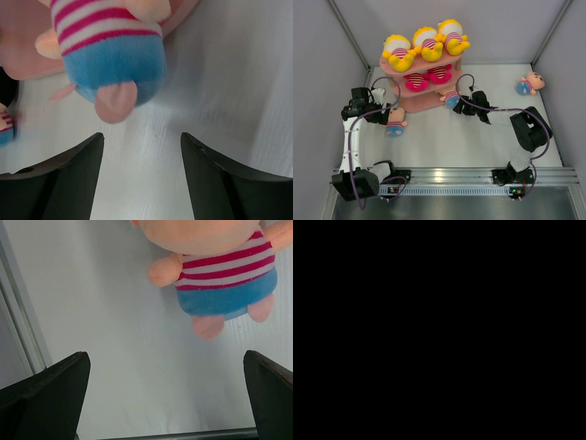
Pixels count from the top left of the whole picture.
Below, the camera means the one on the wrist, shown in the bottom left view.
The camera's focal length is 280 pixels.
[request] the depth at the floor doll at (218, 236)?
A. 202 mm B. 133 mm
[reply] A
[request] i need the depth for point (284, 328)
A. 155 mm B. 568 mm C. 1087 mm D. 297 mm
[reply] D
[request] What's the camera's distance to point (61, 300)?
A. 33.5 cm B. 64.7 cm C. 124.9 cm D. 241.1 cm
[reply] A
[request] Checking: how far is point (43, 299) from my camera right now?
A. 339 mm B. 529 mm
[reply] A
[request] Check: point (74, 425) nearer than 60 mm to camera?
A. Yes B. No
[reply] B
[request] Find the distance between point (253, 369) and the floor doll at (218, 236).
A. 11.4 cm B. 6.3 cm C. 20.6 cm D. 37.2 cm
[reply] A
